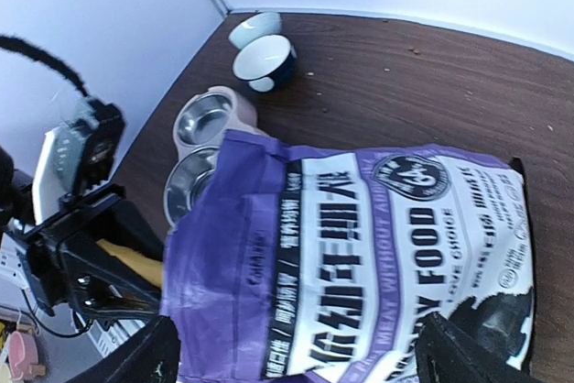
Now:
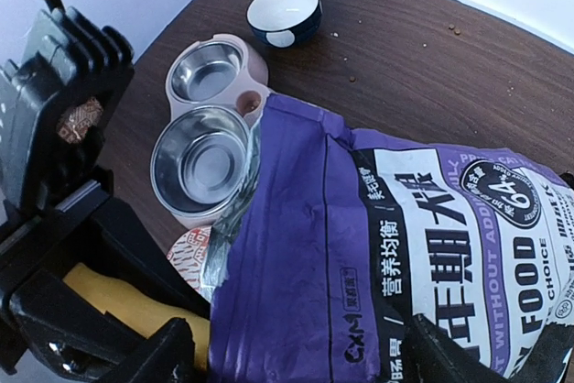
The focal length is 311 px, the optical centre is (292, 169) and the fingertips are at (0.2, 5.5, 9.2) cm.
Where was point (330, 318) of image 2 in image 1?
[241, 259]
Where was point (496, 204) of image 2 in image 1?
[397, 185]
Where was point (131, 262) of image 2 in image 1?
[132, 232]
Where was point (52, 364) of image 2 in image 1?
[79, 301]
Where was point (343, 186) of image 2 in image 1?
[272, 185]
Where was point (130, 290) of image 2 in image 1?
[132, 252]
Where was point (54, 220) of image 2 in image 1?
[87, 210]
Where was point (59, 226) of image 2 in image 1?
[90, 212]
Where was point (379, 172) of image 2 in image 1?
[304, 174]
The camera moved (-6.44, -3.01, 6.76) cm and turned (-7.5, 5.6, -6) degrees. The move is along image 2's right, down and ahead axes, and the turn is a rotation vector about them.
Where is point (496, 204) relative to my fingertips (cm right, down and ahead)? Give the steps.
Match in image 1: (397, 185)
Lens distortion: too large to triangulate
Estimated depth: about 15.1 cm
Right of the camera: about 11.7 cm
Down from the camera: about 2.0 cm
From the fingertips = (right, down, depth) - fingertips = (11.7, 2.0, 15.1) - (0.2, 5.5, 9.2) = (11.5, -3.5, 5.9) cm
Between the fingers? no
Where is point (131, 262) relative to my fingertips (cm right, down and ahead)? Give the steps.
Match in image 1: (132, 232)
Lens distortion: noticeable, but triangulation still works here
Without the rotation = (132, 232) rotated by (7.5, -5.6, 6) degrees = (90, 174)
Disparity in y = 174 - 262 = -88 px
Pixels from centre = 174 - 169 = 5 px
Depth = (focal length * move down - pixels from centre * move ahead) / disparity = (311 * (-3.01) - 5 * 6.76) / (-88) = (-936.11 - 33.8) / (-88) = -969.91 / (-88) = 11.0 cm
Right of the camera: about -6.5 cm
Down from the camera: about 3.7 cm
From the fingertips = (right, down, depth) - fingertips = (-6.5, 3.7, 11.0) - (0.2, 5.5, 9.2) = (-6.7, -1.8, 1.8) cm
Between the fingers? no
